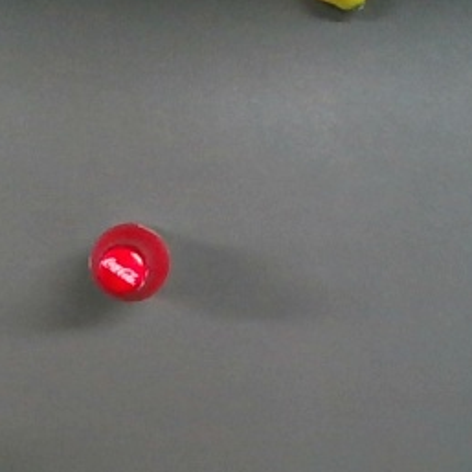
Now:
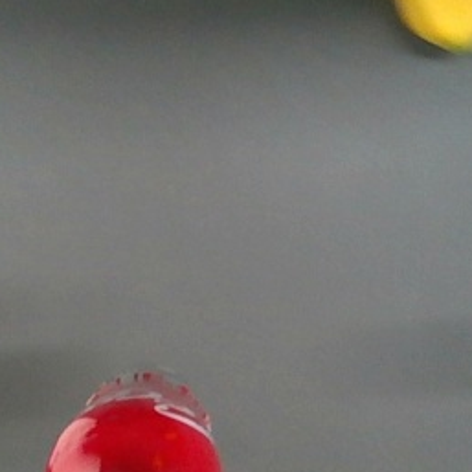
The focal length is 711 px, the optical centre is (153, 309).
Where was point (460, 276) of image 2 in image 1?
[366, 222]
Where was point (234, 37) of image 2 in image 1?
out of view
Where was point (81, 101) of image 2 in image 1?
[8, 52]
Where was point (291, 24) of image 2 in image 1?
out of view
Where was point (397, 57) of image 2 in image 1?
[298, 16]
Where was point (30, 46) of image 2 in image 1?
out of view
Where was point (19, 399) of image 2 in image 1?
out of view
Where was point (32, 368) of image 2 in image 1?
out of view
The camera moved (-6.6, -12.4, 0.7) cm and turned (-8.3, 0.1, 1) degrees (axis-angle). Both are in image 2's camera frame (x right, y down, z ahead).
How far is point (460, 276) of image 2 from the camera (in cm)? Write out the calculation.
In image 1: (366, 222)
Lens distortion: small
Without the rotation = (366, 222) rotated by (8.3, -0.1, -1) degrees = (368, 111)
Shift in y = 111 - 276 = -165 px
Pixels from centre = 111 - 309 = -198 px
Depth = (focal length · move down - pixels from centre · move ahead) / shift = (711 · (-12.4) - (-198) · 0.7) / (-165) = (-8816.4 - (-138.6)) / (-165) = -8677.8 / (-165) = 52.6 cm
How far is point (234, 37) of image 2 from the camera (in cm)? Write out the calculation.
In image 1: out of view, so can't triangulate
Depth ≈ 49.0 cm
